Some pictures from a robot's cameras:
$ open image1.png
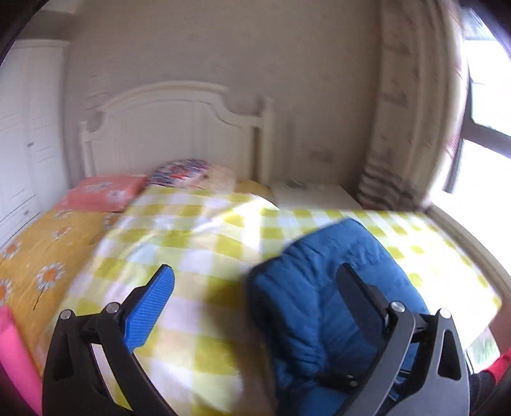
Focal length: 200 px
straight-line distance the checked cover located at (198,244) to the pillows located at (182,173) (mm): 686
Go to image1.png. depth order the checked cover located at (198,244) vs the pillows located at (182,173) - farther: pillows
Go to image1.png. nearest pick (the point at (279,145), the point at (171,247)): point at (171,247)
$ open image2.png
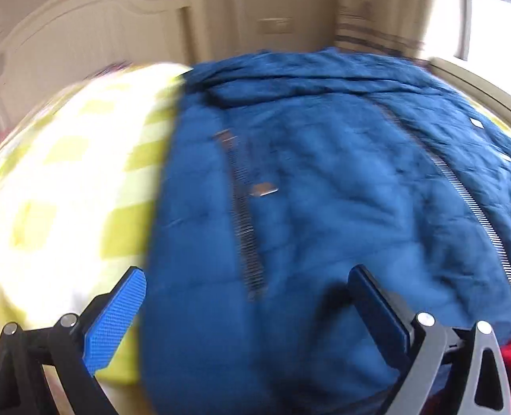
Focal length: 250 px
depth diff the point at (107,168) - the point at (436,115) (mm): -34
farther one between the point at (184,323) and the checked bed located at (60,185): checked bed located at (60,185)
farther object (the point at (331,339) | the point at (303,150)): point at (303,150)
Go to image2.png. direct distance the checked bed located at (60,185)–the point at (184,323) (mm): 198
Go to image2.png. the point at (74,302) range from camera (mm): 122
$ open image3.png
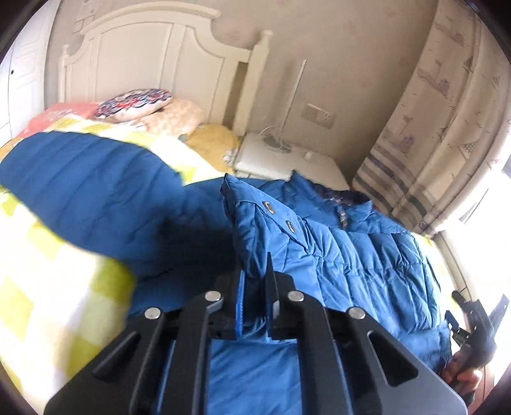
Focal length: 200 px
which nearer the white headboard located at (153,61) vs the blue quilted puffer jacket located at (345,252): blue quilted puffer jacket
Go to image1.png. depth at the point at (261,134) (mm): 1160
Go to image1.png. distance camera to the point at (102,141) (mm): 1110
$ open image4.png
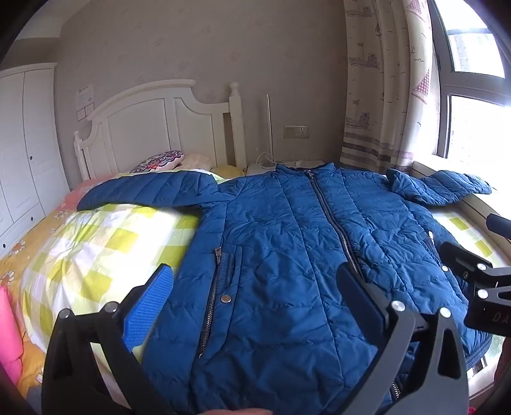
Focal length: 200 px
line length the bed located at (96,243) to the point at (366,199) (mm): 585
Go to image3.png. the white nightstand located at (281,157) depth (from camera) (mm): 855
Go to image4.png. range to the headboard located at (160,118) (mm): 1129
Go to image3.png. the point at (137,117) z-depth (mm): 606
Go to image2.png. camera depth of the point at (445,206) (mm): 137
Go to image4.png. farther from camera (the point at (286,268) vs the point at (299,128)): point at (299,128)
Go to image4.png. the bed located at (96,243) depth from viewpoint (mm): 279
